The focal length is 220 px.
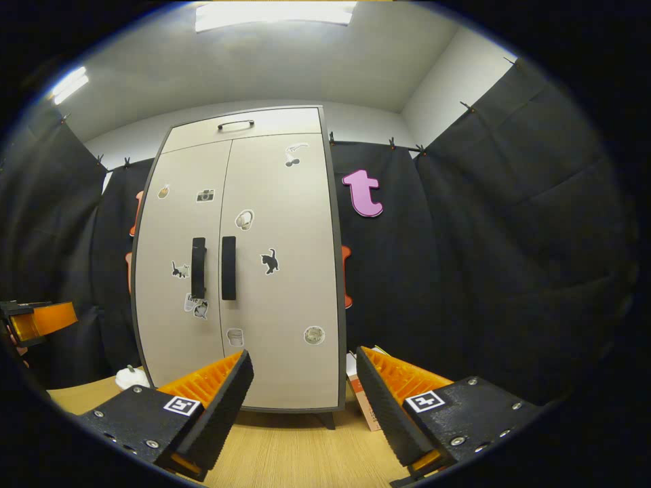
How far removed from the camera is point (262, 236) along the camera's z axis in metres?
0.46

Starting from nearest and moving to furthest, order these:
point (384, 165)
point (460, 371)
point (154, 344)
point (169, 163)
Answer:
1. point (154, 344)
2. point (169, 163)
3. point (460, 371)
4. point (384, 165)

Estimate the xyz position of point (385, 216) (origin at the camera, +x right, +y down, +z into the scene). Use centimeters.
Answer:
(30.1, -15.5, 104.3)

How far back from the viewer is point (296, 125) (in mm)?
561

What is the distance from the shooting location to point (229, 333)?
39.9 cm

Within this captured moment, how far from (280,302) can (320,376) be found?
0.22m

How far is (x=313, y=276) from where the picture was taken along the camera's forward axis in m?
0.45

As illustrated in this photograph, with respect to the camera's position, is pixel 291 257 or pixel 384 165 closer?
pixel 291 257

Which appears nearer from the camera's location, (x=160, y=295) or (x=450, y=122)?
(x=160, y=295)

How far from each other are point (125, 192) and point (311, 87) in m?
1.95

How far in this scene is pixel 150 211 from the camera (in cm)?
43.7

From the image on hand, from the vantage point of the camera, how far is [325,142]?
54.9cm

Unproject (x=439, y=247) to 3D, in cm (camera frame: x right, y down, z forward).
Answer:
(57.7, 1.8, 98.4)

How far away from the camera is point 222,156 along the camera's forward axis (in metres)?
0.51

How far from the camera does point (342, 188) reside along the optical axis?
106.2 cm

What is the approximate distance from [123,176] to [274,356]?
1.15m

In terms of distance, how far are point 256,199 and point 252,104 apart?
1944mm

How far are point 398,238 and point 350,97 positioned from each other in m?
1.88

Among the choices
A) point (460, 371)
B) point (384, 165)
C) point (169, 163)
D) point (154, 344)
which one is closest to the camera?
point (154, 344)

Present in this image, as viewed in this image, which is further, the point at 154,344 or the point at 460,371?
the point at 460,371

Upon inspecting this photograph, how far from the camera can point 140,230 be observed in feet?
1.37

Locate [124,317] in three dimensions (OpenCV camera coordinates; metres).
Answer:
(-0.848, 0.358, 0.569)

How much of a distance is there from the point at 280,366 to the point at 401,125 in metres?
2.41
